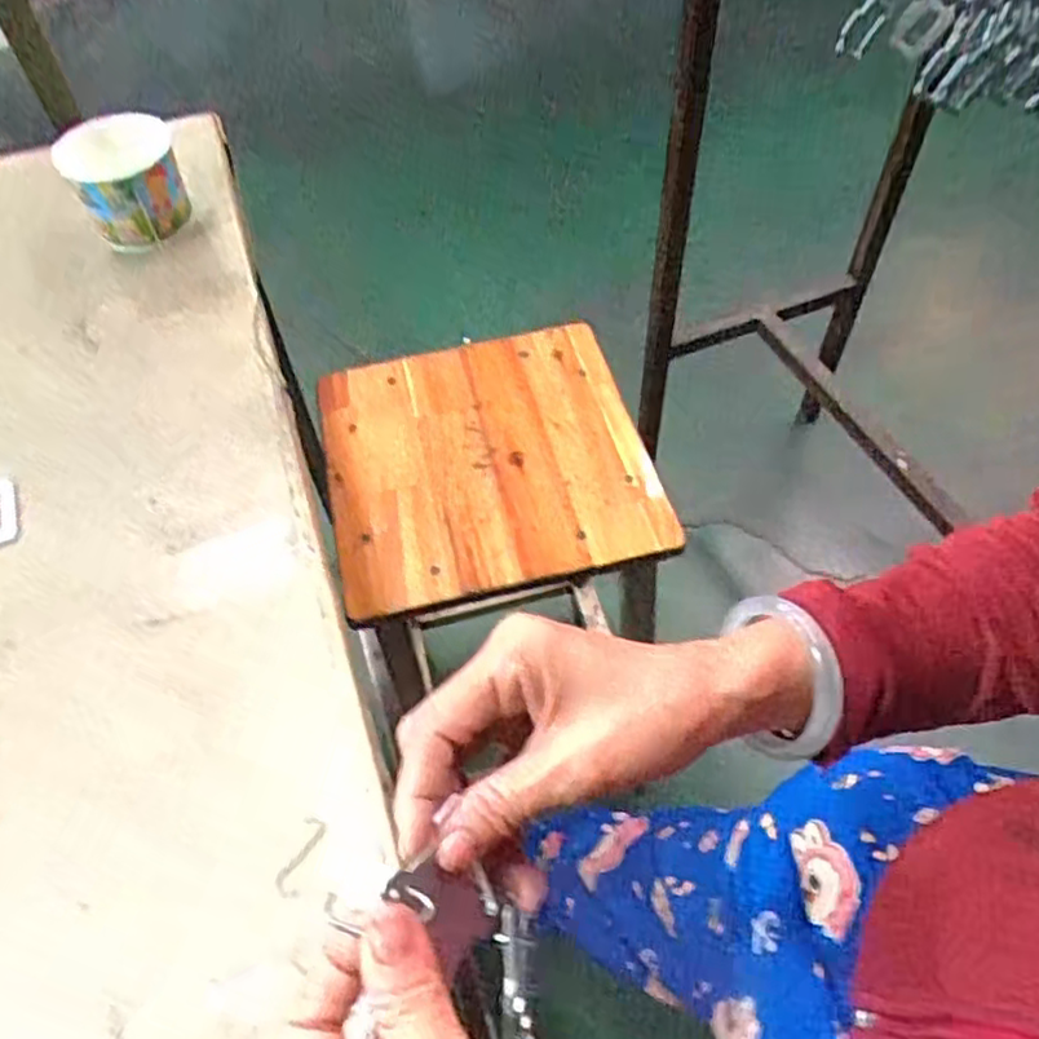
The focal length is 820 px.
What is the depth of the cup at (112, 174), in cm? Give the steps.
Opposite edges: (90, 119), (154, 245)
Physical size ≈ 11.7 cm
Size in pixels = √((154 − 90)² + (245 − 119)²) = 141 px
Distance = focal length × physical size / size in pixels = 820 × 11.7 / 141 = 68.0 cm
